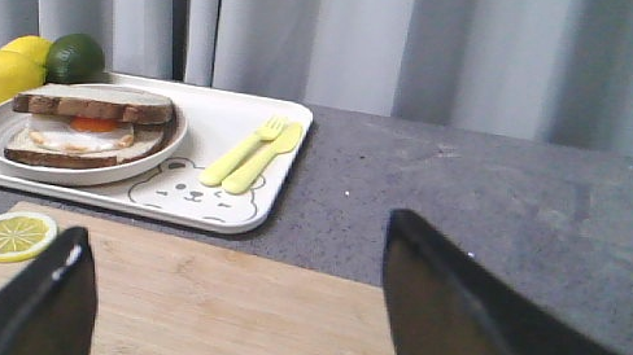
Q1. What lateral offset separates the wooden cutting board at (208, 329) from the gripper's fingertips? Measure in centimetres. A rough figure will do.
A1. Left 2 cm

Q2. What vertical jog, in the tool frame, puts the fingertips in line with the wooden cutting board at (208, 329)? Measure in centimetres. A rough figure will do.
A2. Down 20 cm

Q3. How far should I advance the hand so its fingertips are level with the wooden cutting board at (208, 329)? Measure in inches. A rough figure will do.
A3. Around 9 in

